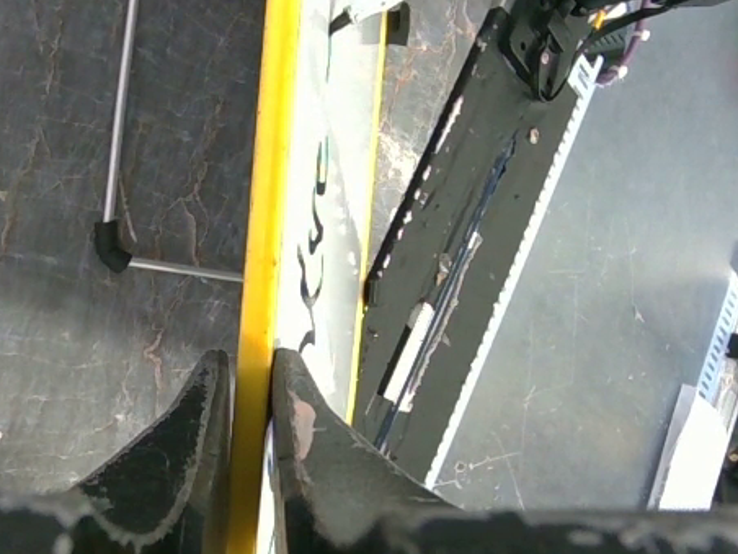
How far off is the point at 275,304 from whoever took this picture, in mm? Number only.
128
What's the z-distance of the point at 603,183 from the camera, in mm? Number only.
625
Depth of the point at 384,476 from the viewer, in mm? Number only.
86
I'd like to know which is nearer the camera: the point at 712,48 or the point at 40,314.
point at 40,314
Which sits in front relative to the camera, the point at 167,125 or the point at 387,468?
point at 387,468
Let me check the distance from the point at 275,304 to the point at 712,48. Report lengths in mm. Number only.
746
